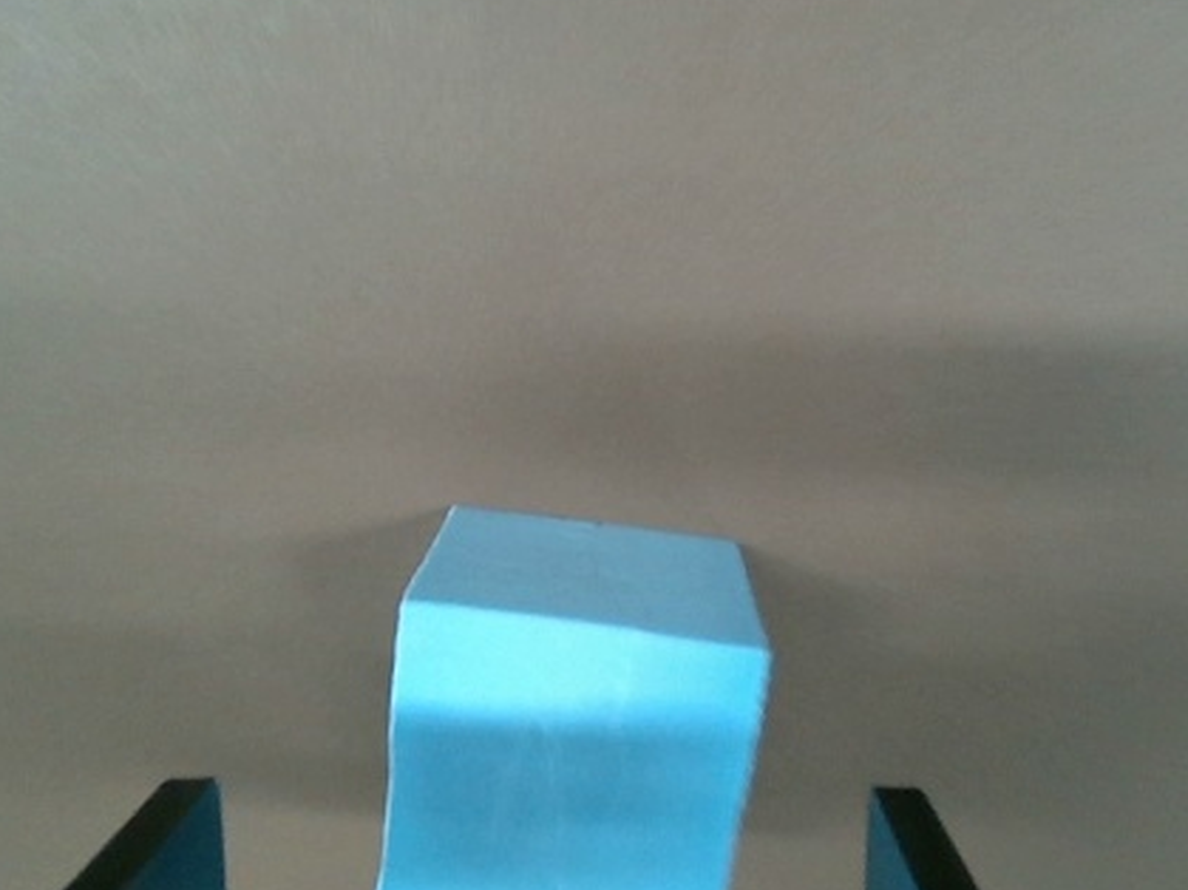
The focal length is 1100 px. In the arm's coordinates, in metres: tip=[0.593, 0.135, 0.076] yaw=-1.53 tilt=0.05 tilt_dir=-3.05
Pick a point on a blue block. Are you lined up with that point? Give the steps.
Blue block: pixel (574, 732)
Going straight down, the gripper lands at: (560, 770)
Offset right in the picture ≈ 0.002 m
Offset up in the picture ≈ 0.006 m
Picture right, in the arm's axes = (cos(yaw), sin(yaw)) = (cos(-1.53), sin(-1.53)) = (0.041, -0.999)
Picture up, in the arm's axes = (-sin(yaw), cos(yaw)) = (0.999, 0.041)
Move = offset right × picture right + offset up × picture up = 0.002 × (0.041, -0.999) + 0.006 × (0.999, 0.041) = (0.006, -0.002) m
Goal = tip + move = (0.593, 0.135) + (0.006, -0.002) = (0.599, 0.133) m
Distance to move = √(0.006² + (-0.002)²) = 0.006 m
Lined up (within 0.02 m)? 0.006 < 0.02, so yes
